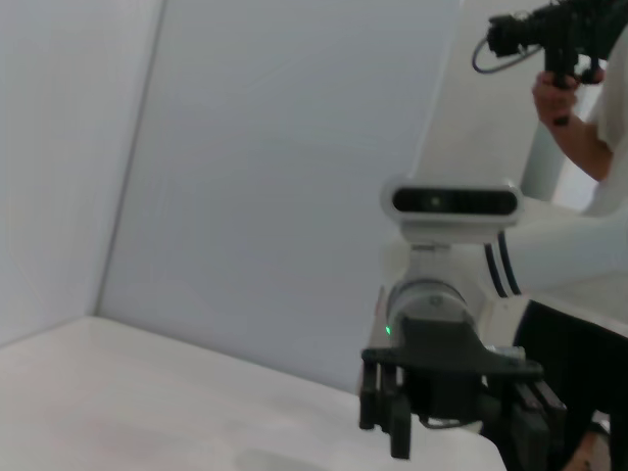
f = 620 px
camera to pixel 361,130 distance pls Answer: From the lens, pixel 361,130 is about 82.6 centimetres away.
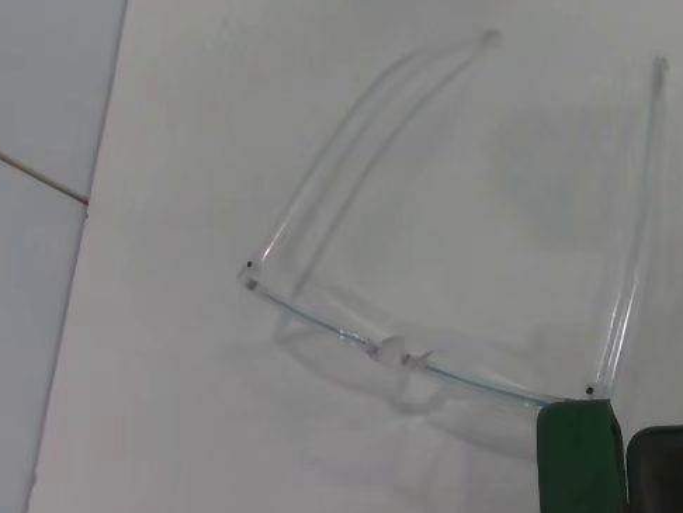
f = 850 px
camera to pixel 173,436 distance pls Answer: From the lens, pixel 173,436 is about 39.5 centimetres away.
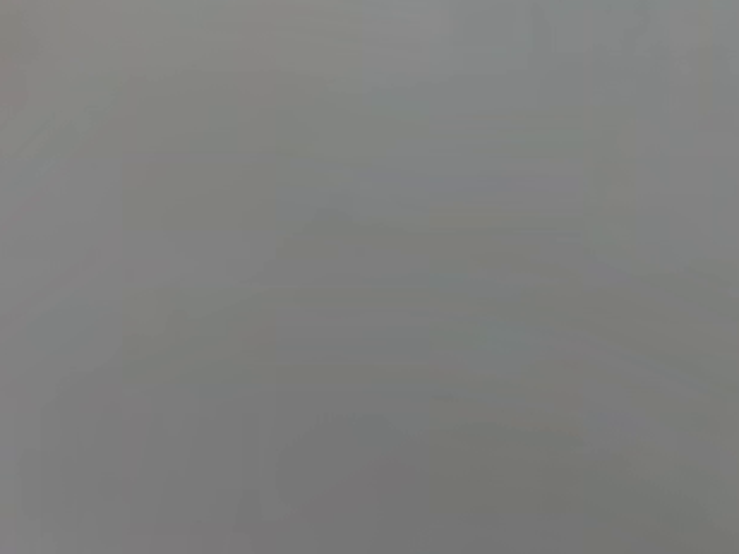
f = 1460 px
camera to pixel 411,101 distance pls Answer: From the lens, pixel 411,101 is about 33.1 centimetres away.
